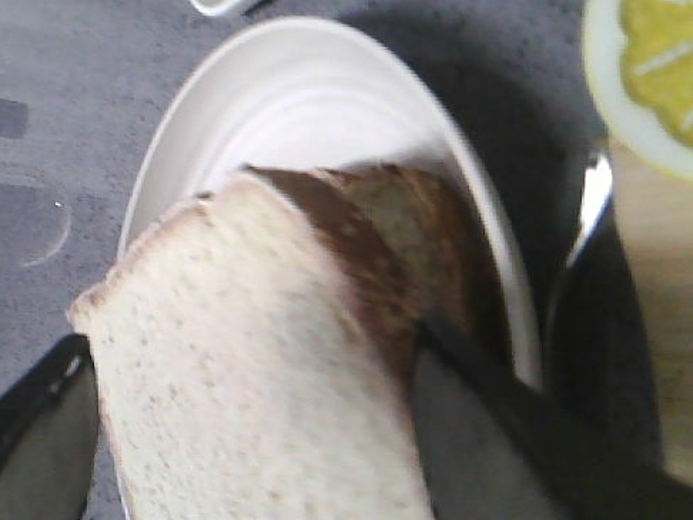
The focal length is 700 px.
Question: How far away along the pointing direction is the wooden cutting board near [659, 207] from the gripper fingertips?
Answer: 2.0 centimetres

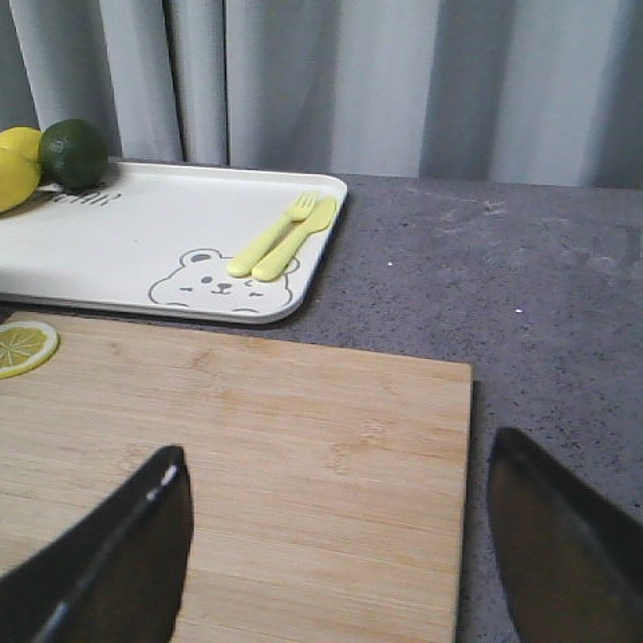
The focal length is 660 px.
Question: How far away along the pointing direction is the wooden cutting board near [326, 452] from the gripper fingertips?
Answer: 20.9 centimetres

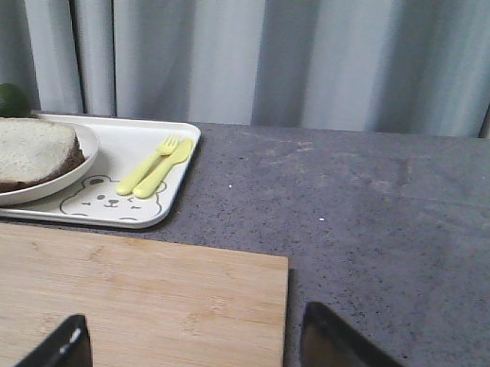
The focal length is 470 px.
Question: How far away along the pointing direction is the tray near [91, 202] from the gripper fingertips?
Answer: 39.9 centimetres

